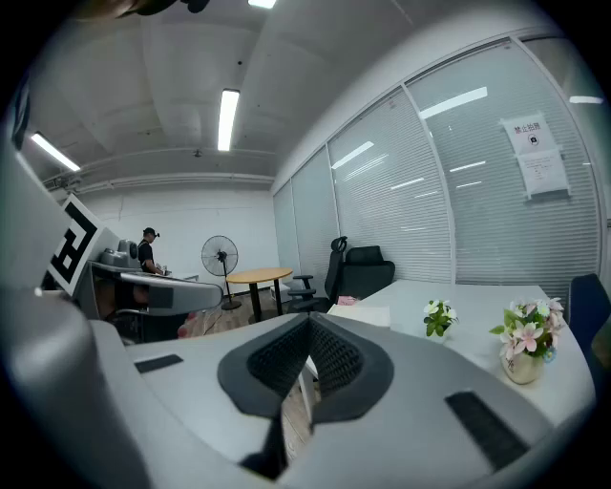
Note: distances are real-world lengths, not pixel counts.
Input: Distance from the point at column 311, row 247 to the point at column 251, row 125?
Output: Roughly 2.637 m in a straight line.
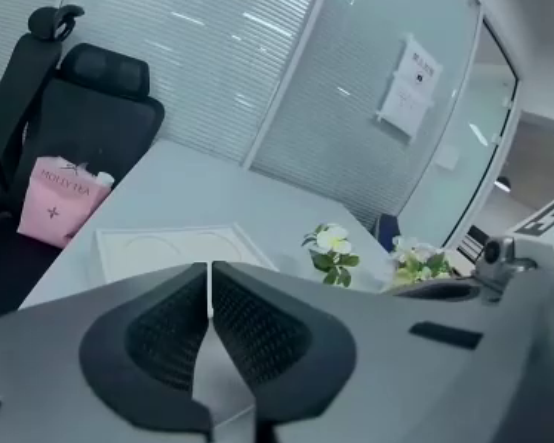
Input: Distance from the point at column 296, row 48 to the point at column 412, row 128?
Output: Roughly 0.837 m in a straight line.
